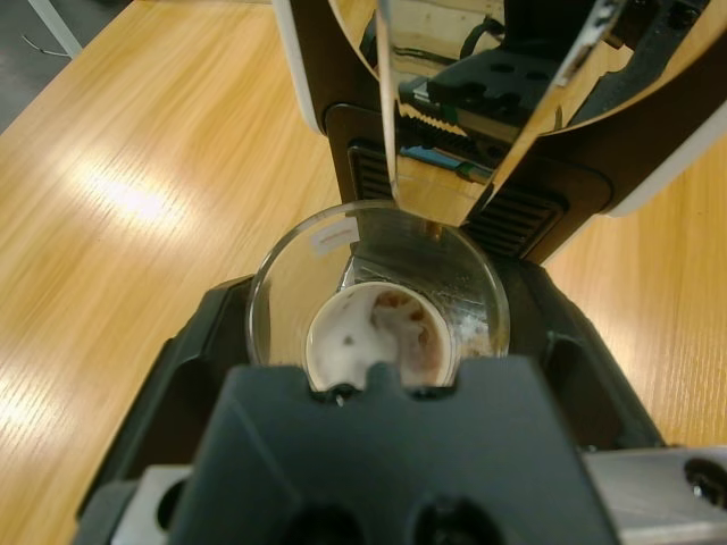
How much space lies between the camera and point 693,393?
0.605 ft

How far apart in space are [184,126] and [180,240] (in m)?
0.100

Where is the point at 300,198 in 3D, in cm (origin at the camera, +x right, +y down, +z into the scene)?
(-4.9, -6.7, 23.4)

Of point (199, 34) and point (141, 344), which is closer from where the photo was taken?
point (141, 344)

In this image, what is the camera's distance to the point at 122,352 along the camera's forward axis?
0.651 feet

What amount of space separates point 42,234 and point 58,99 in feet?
0.444

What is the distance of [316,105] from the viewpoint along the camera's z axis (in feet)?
0.324

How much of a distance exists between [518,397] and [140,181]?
11.22 inches

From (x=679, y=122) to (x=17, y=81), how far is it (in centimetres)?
230.2

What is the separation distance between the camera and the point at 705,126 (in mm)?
66

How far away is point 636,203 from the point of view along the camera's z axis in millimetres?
89

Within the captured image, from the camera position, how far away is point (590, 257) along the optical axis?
0.704ft

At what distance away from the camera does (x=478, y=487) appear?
0.042 meters

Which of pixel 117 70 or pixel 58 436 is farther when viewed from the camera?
pixel 117 70

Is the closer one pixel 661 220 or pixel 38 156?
pixel 661 220

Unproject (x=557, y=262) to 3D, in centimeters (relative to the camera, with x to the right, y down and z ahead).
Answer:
(11.8, -2.0, 21.4)

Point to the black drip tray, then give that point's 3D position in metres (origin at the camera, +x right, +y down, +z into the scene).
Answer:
(518, 220), at (0.048, -0.024, 0.109)

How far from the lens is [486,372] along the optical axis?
2.16 inches

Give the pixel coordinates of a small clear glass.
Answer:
[378, 298]
